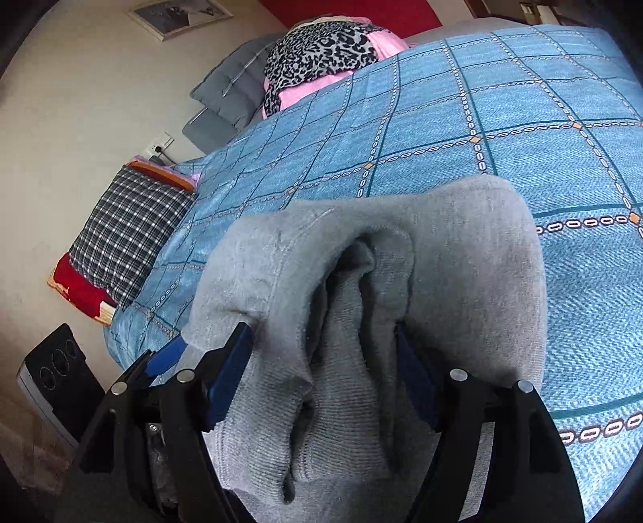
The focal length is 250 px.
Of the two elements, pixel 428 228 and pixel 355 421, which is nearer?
pixel 355 421

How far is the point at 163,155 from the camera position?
1087 millimetres

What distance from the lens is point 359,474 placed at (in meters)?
0.075

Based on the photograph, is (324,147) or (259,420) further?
(324,147)

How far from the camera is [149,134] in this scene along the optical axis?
1.009 m

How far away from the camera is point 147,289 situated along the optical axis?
550 mm

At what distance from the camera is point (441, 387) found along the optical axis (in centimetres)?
6.8

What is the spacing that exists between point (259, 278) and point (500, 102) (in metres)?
0.332

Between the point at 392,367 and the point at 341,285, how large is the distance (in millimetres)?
49

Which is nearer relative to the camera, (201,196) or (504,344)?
(504,344)

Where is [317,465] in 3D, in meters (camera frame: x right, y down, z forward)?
(-0.001, 0.085, 0.078)

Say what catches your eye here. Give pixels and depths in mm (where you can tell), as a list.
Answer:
- pants (361, 282)
- checked pillow (128, 229): 612 mm

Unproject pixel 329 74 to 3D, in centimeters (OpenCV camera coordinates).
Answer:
(4.4, -77.1, 79.6)

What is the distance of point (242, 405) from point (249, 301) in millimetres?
55

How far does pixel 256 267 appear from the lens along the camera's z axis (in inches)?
5.19

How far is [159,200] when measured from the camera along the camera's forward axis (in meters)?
0.689

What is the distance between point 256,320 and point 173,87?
179.5 cm

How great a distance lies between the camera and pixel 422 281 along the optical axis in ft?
0.414
